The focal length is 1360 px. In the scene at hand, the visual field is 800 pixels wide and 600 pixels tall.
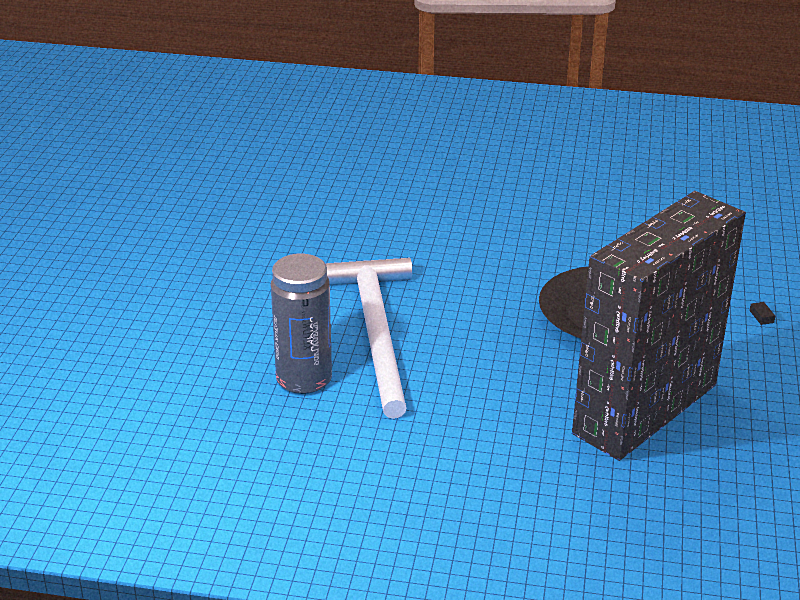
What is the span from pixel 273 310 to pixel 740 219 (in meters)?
0.49

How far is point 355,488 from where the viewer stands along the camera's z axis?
1.36 metres

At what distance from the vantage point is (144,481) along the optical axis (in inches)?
53.75

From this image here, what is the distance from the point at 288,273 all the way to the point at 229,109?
70.4cm

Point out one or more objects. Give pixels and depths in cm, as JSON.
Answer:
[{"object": "box", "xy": [655, 322], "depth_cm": 132.5}, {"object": "hammer", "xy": [377, 320], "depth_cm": 155.4}]

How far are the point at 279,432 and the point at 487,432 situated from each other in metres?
0.22

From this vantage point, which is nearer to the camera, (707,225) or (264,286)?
(707,225)

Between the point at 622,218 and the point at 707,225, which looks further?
the point at 622,218

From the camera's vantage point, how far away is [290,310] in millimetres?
1415

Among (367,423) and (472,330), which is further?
(472,330)

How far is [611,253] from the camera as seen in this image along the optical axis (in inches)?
51.46

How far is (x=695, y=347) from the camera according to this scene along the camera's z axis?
1.42m

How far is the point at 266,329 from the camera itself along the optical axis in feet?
5.19

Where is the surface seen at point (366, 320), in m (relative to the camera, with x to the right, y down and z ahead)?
(-0.039, 0.024, 1.569)

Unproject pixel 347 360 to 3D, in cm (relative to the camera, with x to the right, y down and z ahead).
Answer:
(-5.9, 6.8, 153.4)

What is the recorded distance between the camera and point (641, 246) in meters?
1.32

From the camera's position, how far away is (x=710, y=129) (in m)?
2.01

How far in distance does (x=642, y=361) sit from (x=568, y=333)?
0.708ft
